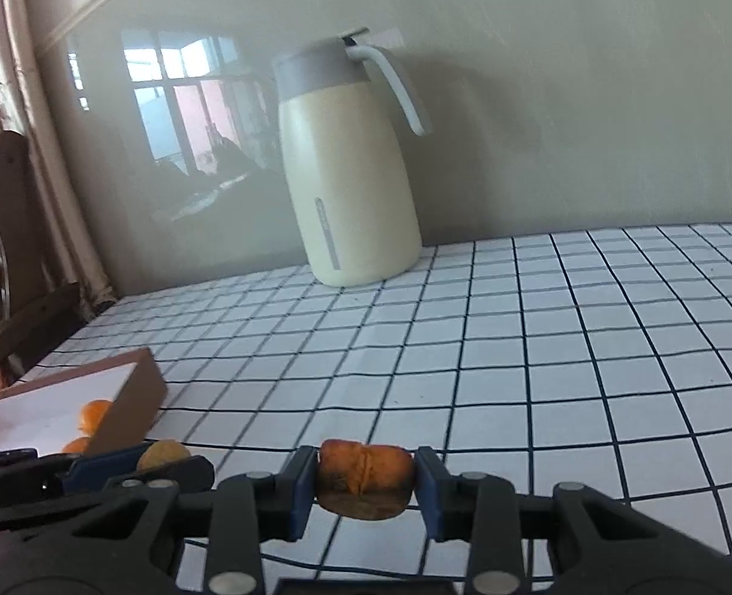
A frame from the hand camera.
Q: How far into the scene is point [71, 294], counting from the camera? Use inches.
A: 27.9 in.
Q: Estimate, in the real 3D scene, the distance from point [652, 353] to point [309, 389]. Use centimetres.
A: 25.0 cm.
